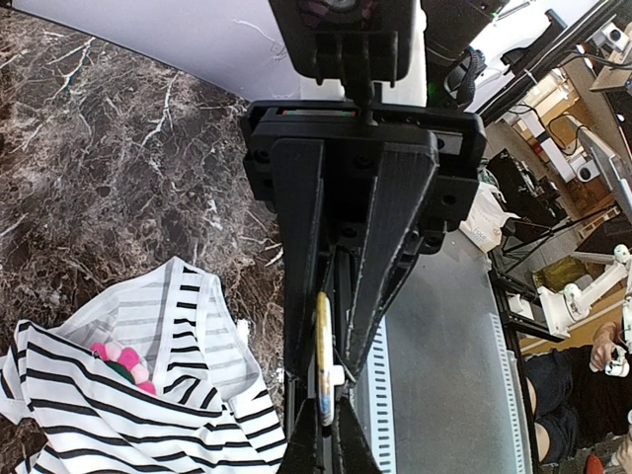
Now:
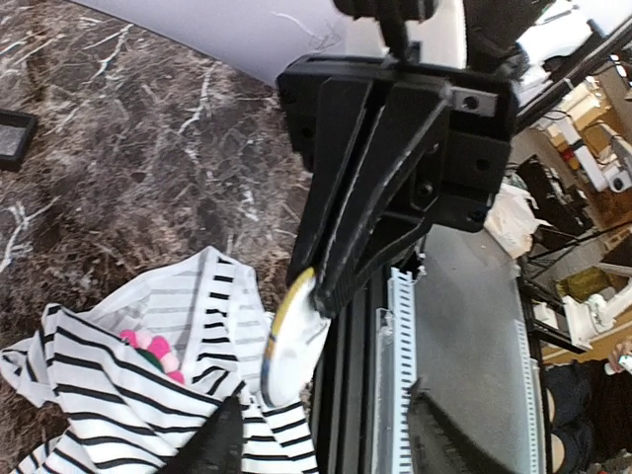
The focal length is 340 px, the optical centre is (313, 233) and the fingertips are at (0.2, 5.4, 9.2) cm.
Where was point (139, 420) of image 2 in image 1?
[113, 431]
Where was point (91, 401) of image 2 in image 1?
[64, 414]
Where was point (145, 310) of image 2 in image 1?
[115, 323]
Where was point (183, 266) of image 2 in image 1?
[149, 277]
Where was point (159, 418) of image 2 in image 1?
[132, 428]
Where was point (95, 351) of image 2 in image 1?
[66, 365]
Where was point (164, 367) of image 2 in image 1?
[134, 378]
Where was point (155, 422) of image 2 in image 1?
[128, 432]
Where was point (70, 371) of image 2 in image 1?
[43, 386]
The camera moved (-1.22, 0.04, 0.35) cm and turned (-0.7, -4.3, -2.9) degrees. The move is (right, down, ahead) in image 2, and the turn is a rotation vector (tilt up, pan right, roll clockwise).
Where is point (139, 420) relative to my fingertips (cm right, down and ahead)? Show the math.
Match in image 1: (113, 431)
Lens distortion: too large to triangulate
Estimated depth ≈ 16.8 cm
Right of the camera ≈ -10.7 cm
Down from the camera ≈ 11.4 cm
From the fingertips = (right, down, depth) - fingertips = (-10.7, 11.4, 16.8) - (0.2, 5.4, 9.2) = (-10.9, 6.0, 7.6) cm
Between the fingers? no
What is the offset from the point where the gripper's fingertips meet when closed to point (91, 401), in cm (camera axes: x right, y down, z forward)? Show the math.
Match in image 1: (64, 414)
Lens distortion: too large to triangulate
Estimated depth ≈ 15.8 cm
Right of the camera ≈ -13.5 cm
Down from the camera ≈ 10.2 cm
From the fingertips = (right, down, depth) - fingertips = (-13.5, 10.2, 15.8) - (0.2, 5.4, 9.2) = (-13.7, 4.8, 6.6) cm
Between the fingers? no
